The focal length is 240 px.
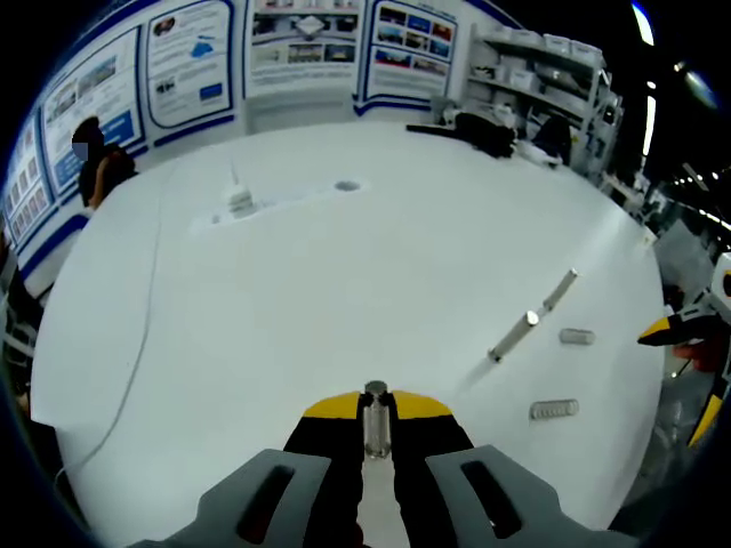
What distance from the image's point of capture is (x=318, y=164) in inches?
17.43

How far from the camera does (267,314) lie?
7.83 inches

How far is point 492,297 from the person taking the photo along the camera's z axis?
233 mm

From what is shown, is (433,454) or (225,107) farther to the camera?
(225,107)

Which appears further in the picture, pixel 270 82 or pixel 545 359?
pixel 270 82

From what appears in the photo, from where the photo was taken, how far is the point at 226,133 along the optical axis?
1378 millimetres

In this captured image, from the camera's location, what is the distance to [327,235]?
280mm

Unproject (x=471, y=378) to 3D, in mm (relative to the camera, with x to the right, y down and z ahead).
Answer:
(81, 80, 171)

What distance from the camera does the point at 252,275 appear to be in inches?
8.96

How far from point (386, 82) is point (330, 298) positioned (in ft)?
7.484

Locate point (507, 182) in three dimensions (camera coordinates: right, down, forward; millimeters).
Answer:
(349, -247, 507)

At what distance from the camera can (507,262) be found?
27.8 cm

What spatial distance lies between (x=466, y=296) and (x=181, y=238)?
374 mm

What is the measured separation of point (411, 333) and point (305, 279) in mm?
113

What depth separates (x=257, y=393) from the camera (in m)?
0.151

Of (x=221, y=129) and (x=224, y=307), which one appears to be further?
(x=221, y=129)

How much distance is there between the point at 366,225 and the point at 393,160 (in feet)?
0.919

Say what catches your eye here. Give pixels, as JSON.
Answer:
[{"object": "short metal pin", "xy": [375, 425]}]
